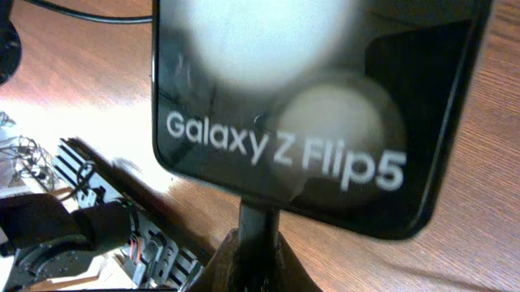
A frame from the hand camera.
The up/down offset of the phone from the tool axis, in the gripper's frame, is 6 cm up.
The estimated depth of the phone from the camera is 6 cm.
